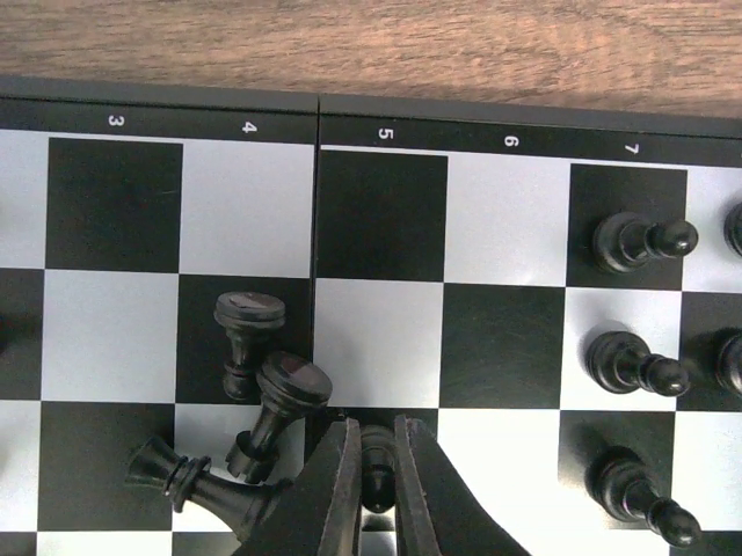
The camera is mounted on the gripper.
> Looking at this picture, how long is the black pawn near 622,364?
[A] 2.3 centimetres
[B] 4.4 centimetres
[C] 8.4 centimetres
[A]
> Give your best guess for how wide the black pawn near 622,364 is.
1.2 centimetres.
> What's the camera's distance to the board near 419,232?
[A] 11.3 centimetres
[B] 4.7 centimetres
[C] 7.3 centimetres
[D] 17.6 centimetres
[A]
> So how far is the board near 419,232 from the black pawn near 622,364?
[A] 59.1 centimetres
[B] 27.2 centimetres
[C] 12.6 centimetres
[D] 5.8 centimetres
[D]
